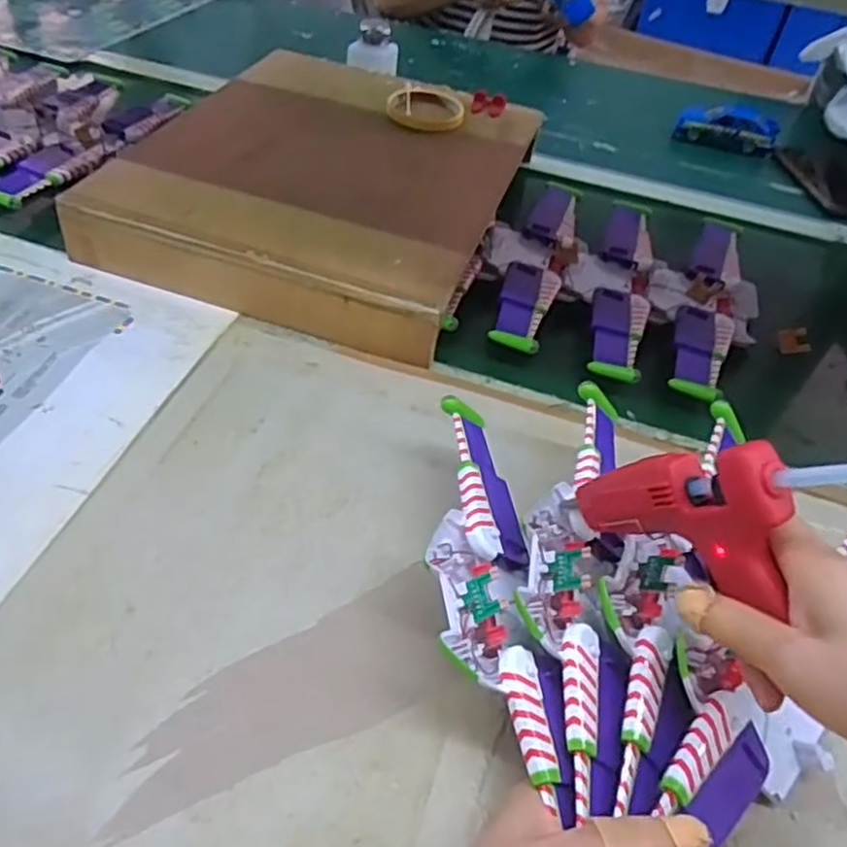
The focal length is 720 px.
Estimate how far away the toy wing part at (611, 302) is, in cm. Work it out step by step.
Edges: (624, 205), (592, 374)
Physical span ≈ 16.9 cm
Span in the image = √((624 - 592)² + (374 - 205)²) = 172 px
Distance from the camera = focal length × physical span / span in the image = 720 × 16.9 / 172 = 70.7 cm
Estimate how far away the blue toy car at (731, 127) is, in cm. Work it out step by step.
Edges: (677, 117), (777, 138)
Physical span ≈ 13.9 cm
Span in the image = √((777 - 677)² + (138 - 117)²) = 102 px
Distance from the camera = focal length × physical span / span in the image = 720 × 13.9 / 102 = 98.1 cm
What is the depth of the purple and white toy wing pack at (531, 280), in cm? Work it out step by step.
Edges: (558, 186), (494, 342)
Physical span ≈ 16.9 cm
Span in the image = √((558 - 494)² + (342 - 186)²) = 169 px
Distance from the camera = focal length × physical span / span in the image = 720 × 16.9 / 169 = 72.0 cm
